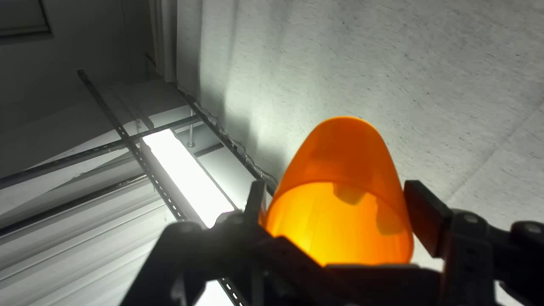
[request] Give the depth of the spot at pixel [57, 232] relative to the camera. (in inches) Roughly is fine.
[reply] 117 in
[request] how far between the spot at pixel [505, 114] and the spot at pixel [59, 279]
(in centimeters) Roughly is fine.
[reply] 359 cm
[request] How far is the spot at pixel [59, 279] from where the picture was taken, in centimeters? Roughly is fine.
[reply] 292 cm
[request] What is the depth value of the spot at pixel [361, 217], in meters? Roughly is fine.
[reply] 0.18 m
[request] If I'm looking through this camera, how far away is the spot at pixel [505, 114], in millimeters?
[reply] 801 mm
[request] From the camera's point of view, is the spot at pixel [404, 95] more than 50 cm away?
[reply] Yep
